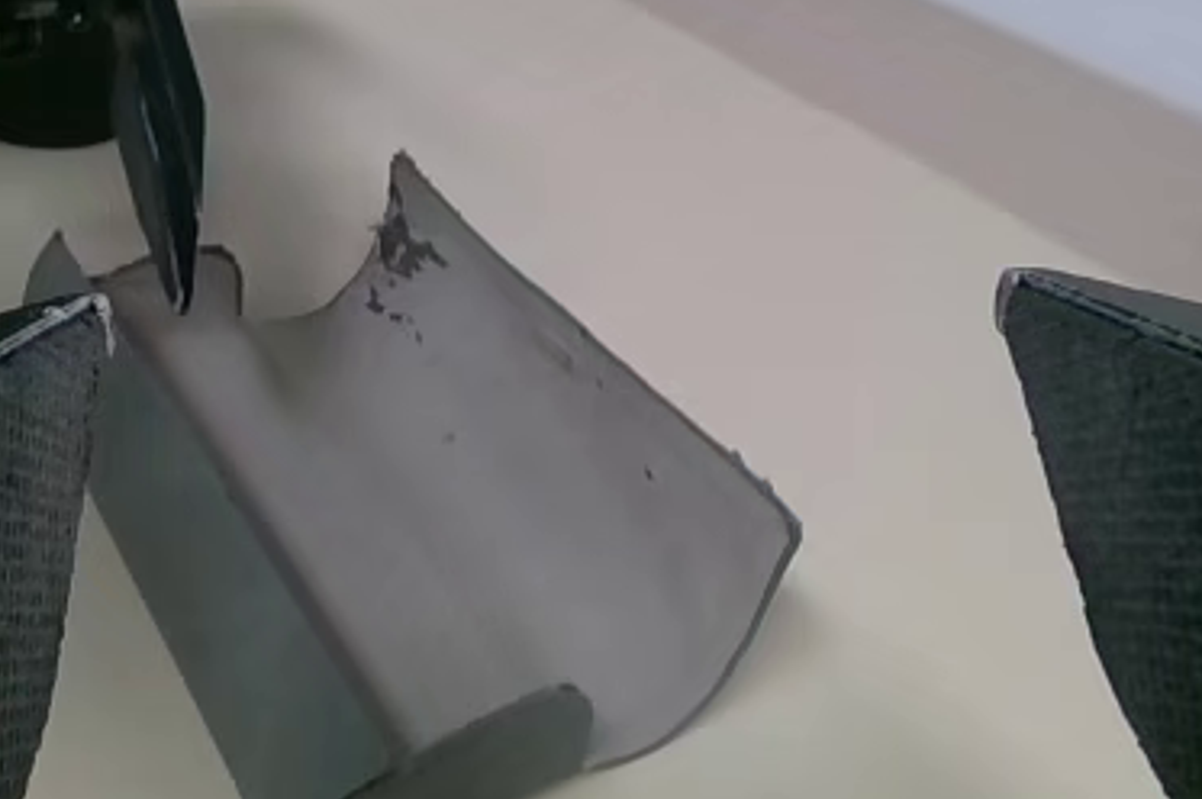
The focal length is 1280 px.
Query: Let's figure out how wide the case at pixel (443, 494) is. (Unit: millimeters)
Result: 119 mm.
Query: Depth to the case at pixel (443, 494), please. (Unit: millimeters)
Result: 292 mm.
